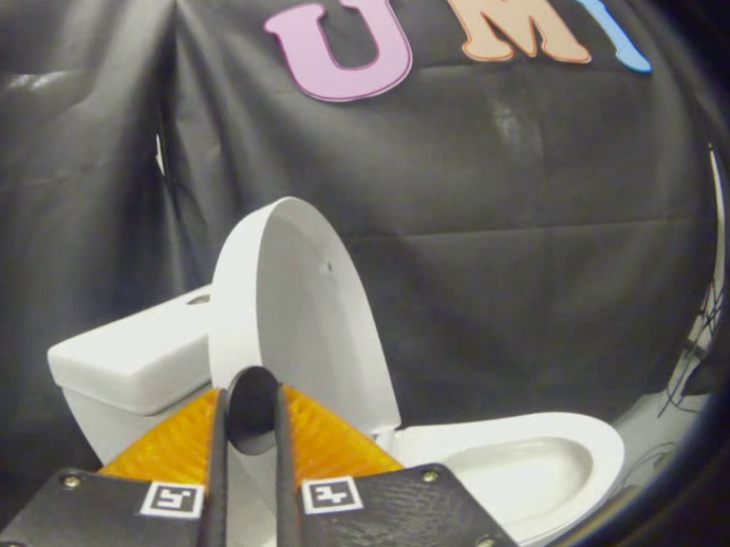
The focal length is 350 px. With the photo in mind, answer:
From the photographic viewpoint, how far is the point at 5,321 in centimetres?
35.1

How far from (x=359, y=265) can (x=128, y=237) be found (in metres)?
0.472

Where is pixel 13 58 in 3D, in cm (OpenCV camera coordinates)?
(-66.6, -53.5, 28.0)

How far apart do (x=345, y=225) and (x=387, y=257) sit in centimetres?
10.8

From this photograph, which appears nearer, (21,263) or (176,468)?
(176,468)

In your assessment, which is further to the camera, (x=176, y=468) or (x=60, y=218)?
(x=60, y=218)

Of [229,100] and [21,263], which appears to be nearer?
[21,263]

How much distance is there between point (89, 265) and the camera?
0.488 meters

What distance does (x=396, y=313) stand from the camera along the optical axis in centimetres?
69.9

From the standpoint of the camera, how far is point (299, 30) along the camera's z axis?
60.0cm

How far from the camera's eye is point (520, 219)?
0.602 meters

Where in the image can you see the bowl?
[524, 468]

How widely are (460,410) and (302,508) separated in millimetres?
738

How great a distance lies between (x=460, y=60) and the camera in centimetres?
55.5

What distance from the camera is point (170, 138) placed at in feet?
2.141

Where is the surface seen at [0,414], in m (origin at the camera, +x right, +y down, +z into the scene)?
(-0.621, 0.329, 0.309)

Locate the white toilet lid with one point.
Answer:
(296, 309)

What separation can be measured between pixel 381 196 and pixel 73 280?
616 mm

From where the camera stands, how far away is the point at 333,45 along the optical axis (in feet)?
1.960

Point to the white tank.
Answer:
(128, 362)
